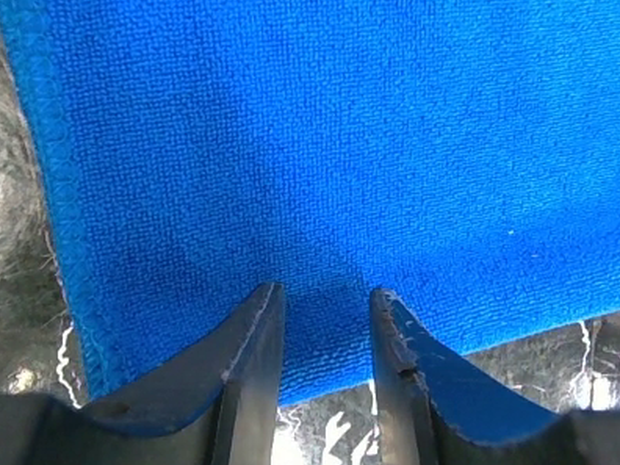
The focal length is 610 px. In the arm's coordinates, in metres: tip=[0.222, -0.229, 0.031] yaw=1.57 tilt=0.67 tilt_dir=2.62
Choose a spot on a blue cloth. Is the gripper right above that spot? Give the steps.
Blue cloth: pixel (511, 85)
Spot straight below the gripper: (309, 288)
Gap right in the image: about 0.058 m
Gap up in the image: about 0.051 m
Image right, in the arm's axes = (cos(yaw), sin(yaw)) = (cos(1.57), sin(1.57)) = (0.001, 1.000)
Image up, in the arm's axes = (-sin(yaw), cos(yaw)) = (-1.000, 0.001)
Move = gap right * image right + gap up * image up = 0.058 * (0.001, 1.000) + 0.051 * (-1.000, 0.001) = (-0.051, 0.058) m
New position = tip + move = (0.222, -0.229) + (-0.051, 0.058) = (0.171, -0.171) m
Length of the move = sqrt((-0.051)^2 + 0.058^2) = 0.077 m
Lined up (within 0.02 m)? 0.077 >= 0.02, so no
